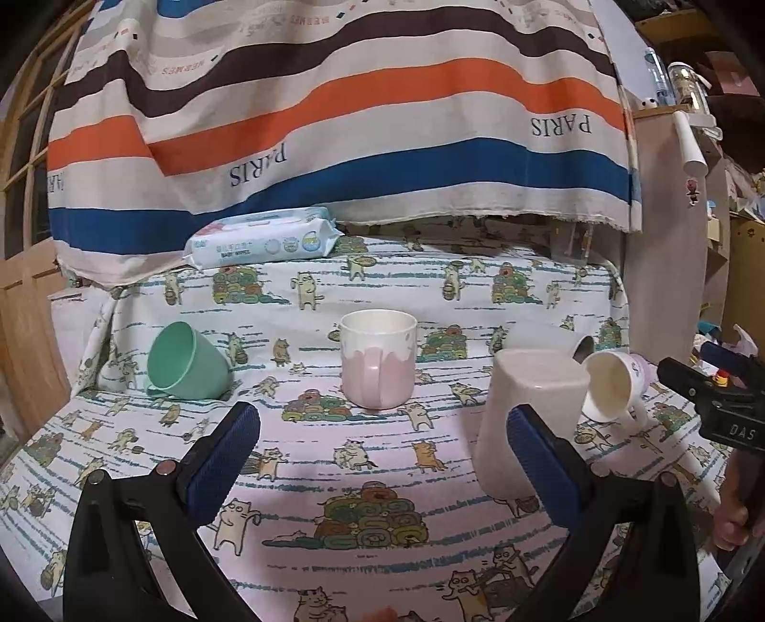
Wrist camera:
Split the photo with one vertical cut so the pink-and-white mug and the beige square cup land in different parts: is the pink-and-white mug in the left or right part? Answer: Left.
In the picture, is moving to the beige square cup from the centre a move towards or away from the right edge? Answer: Towards.
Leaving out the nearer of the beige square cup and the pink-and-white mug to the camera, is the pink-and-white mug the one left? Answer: Yes.
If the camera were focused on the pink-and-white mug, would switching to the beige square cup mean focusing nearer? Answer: Yes.
